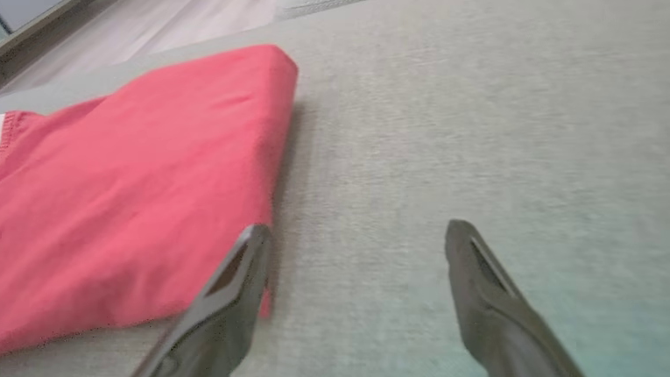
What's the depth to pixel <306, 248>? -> ~165 millimetres
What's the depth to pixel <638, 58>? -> ~187 millimetres
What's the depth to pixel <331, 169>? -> ~192 millimetres
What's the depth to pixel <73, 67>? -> ~1932 millimetres
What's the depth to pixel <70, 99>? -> ~377 millimetres
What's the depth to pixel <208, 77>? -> ~219 millimetres
